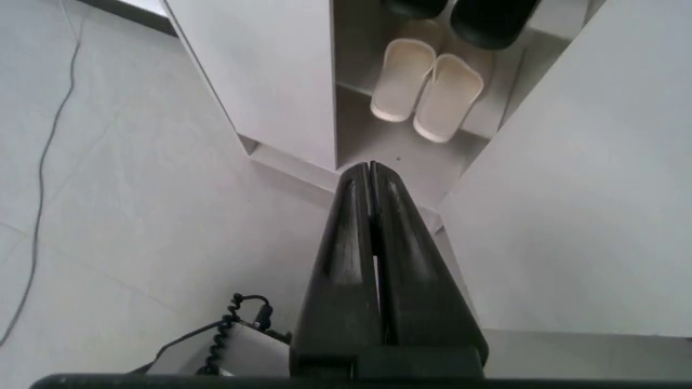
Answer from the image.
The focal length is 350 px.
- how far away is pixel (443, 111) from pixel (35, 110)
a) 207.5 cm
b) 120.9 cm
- b
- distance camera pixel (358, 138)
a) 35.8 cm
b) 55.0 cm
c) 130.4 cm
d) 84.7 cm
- d
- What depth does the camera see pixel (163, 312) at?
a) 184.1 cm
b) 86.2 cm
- b
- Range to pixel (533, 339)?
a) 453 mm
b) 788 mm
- b
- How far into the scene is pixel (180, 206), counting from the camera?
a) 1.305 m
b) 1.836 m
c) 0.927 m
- c
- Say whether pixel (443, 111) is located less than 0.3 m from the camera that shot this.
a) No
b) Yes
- a
